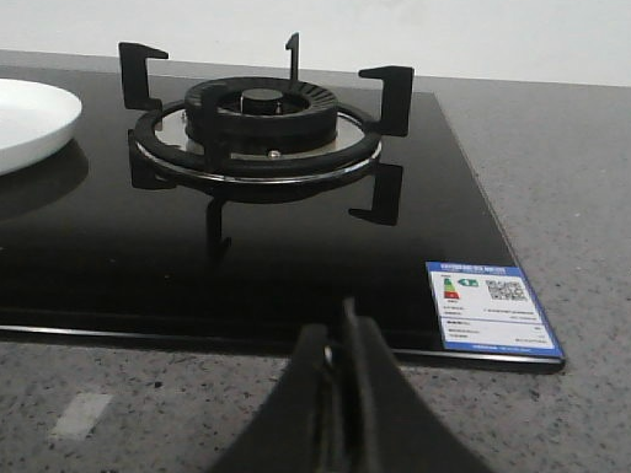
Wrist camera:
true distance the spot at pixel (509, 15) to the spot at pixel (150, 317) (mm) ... 573
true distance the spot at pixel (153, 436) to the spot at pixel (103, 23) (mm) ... 599
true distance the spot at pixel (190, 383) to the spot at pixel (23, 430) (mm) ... 54
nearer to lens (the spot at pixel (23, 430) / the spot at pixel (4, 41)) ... spot at pixel (23, 430)
